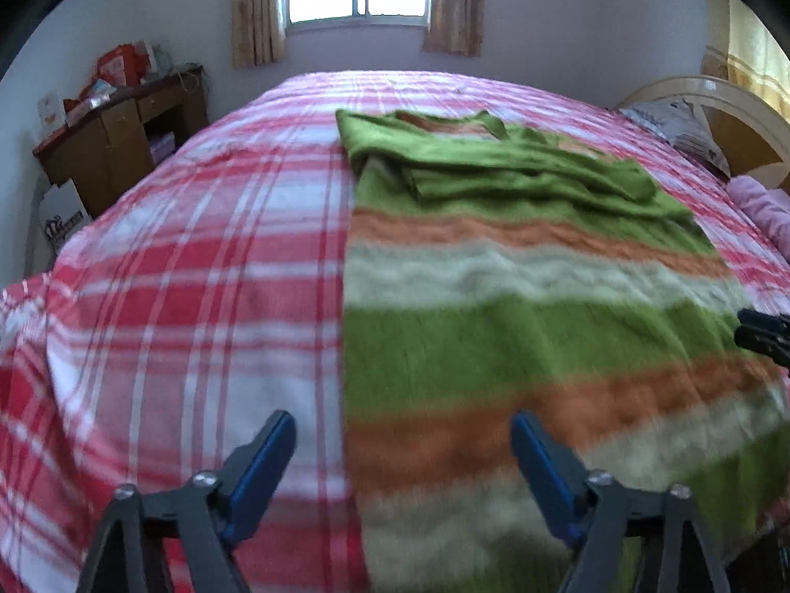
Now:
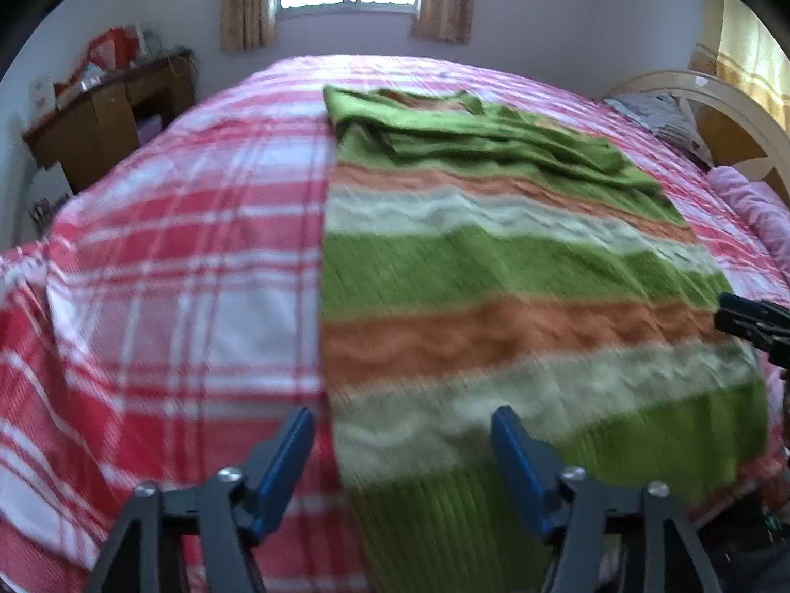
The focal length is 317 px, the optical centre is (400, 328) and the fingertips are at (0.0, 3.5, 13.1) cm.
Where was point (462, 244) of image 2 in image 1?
[500, 317]
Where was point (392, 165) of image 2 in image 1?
[417, 209]
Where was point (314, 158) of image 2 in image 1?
[329, 200]
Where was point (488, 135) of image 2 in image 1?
[519, 168]
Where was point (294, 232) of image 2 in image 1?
[309, 300]
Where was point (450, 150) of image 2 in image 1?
[479, 188]
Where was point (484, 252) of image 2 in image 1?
[525, 326]
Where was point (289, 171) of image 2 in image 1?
[301, 217]
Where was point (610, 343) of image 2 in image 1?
[651, 420]
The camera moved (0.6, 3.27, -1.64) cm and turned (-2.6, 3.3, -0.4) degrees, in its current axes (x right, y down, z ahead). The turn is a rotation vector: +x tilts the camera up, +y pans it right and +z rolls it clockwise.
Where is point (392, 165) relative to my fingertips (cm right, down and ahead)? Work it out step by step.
In image 1: (417, 209)
Lens distortion: too large to triangulate
Estimated depth ≈ 20.8 cm
Right of the camera ≈ -0.6 cm
Down from the camera ≈ -11.9 cm
Offset = (right, down, depth) - fingertips = (-0.6, -11.9, 20.8) - (0.0, 3.5, 13.1) = (-0.6, -15.4, 7.7) cm
Between the fingers? no
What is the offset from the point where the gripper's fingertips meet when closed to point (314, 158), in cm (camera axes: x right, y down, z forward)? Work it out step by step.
In image 1: (329, 200)
Lens distortion: too large to triangulate
Estimated depth ≈ 21.3 cm
Right of the camera ≈ -6.7 cm
Down from the camera ≈ -13.1 cm
Offset = (right, down, depth) - fingertips = (-6.7, -13.1, 21.3) - (0.0, 3.5, 13.1) = (-6.7, -16.6, 8.2) cm
Between the fingers? no
